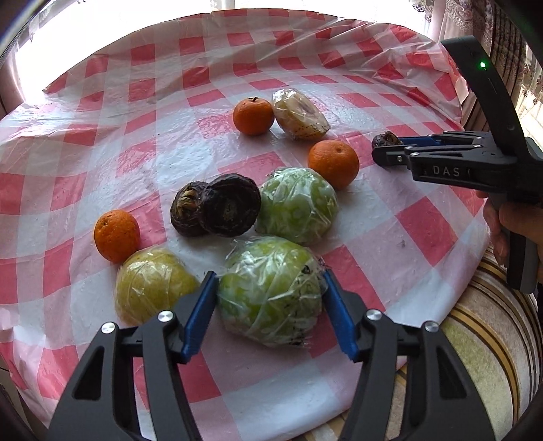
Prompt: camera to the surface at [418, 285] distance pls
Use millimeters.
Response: About 118 mm.

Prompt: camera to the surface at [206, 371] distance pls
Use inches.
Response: About 3.7 in.

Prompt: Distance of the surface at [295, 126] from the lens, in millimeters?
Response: About 176 mm.

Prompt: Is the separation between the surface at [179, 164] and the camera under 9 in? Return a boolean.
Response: True

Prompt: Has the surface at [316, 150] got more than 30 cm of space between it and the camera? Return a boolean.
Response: False

